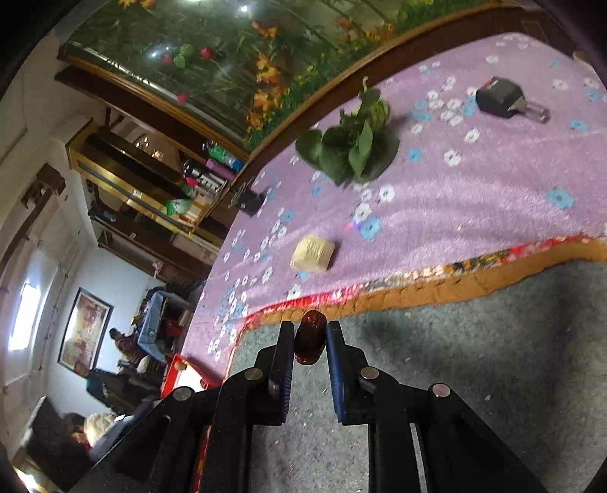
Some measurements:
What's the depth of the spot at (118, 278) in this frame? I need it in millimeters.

The camera is separated from the spot at (118, 278) by 3930 mm.

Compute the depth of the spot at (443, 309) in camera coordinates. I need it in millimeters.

The camera is separated from the spot at (443, 309) by 123 mm.

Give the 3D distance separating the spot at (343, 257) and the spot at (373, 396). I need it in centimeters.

The straight-line distance between the spot at (343, 257) and the spot at (373, 396) is 17.0 cm.

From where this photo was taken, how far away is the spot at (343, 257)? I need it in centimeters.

From where the picture was taken, the spot at (343, 257) is about 22.8 cm away.

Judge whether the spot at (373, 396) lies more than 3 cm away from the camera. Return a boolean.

true

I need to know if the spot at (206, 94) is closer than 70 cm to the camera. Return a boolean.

false

